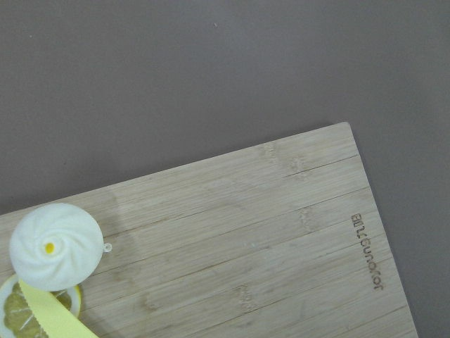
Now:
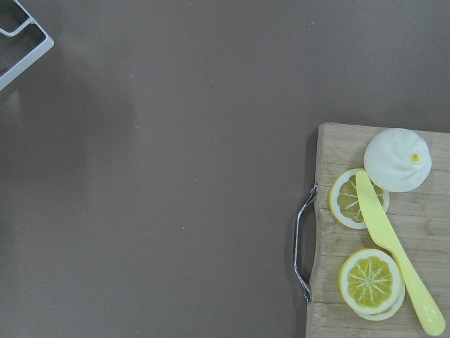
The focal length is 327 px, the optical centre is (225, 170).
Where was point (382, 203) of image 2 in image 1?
[68, 304]
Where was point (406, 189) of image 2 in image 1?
[69, 284]
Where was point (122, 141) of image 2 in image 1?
out of view
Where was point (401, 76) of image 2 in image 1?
[65, 125]
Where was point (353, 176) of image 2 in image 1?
[16, 284]
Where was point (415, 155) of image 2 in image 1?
[50, 245]
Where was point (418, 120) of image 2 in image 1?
[105, 171]
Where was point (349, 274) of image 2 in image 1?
out of view
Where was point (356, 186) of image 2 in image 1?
[24, 296]
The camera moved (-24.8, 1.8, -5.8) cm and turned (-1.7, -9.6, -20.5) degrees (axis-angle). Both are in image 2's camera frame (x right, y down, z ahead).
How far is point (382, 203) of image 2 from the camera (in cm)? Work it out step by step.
Same point in image 1: (68, 304)
Lens distortion: small
With the camera's turn undone = (68, 304) rotated by (1.7, 9.6, 20.5) degrees = (100, 235)
Shift in x = 100 − 382 = -282 px
Pixels from centre = 100 − 225 = -125 px
Depth = (focal length × move right − pixels from centre × move ahead) ÷ shift = (327 × (-24.8) − (-125) × (-5.8)) ÷ (-282) = (-8109.6 − 725) ÷ (-282) = -8834.6 ÷ (-282) = 31.3 cm
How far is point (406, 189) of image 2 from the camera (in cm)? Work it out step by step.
Same point in image 1: (69, 284)
Lens distortion: small
With the camera's turn undone = (69, 284) rotated by (1.7, 9.6, 20.5) degrees = (106, 218)
Shift in x = 106 − 406 = -300 px
Pixels from centre = 106 − 225 = -119 px
Depth = (focal length × move right − pixels from centre × move ahead) ÷ shift = (327 × (-24.8) − (-119) × (-5.8)) ÷ (-300) = (-8109.6 − 690.2) ÷ (-300) = -8799.8 ÷ (-300) = 29.3 cm
